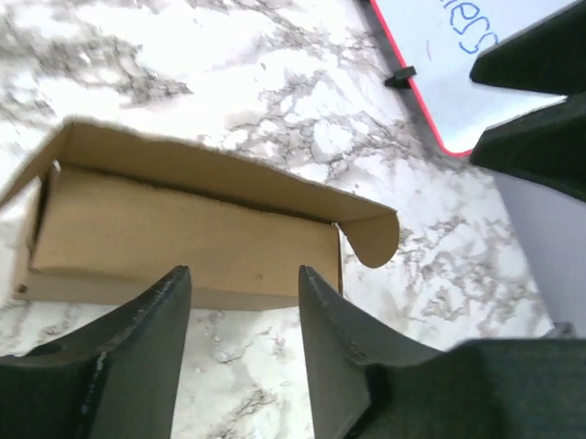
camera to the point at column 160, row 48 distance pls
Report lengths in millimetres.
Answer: 342 mm
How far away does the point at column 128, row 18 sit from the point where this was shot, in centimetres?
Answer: 33.0 cm
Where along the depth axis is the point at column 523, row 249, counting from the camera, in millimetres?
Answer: 699 mm
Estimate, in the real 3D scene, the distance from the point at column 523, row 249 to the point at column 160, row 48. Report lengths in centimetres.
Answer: 65.1 cm
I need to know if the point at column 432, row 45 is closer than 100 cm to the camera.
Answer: Yes
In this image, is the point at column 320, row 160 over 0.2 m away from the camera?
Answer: Yes
